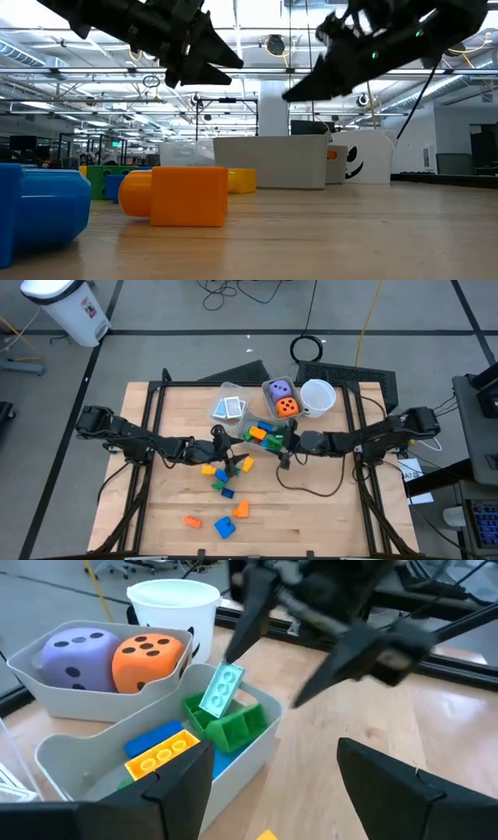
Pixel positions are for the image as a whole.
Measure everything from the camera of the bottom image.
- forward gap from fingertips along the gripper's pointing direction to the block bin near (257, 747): 11.4 centimetres
